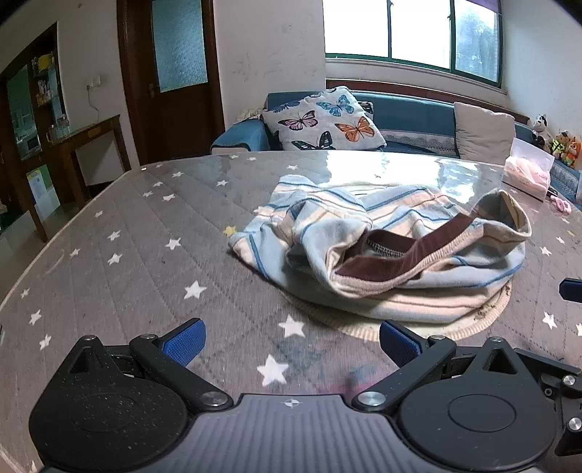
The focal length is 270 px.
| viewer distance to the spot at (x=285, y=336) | 22 centimeters |
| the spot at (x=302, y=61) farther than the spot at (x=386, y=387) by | 155 centimeters |
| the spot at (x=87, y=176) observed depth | 212 centimeters |
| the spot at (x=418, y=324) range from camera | 22 centimeters |
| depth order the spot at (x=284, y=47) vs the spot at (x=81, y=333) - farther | the spot at (x=284, y=47) |
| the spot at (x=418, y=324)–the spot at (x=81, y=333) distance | 33 centimeters |
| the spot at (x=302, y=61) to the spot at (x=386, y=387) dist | 212 centimeters |
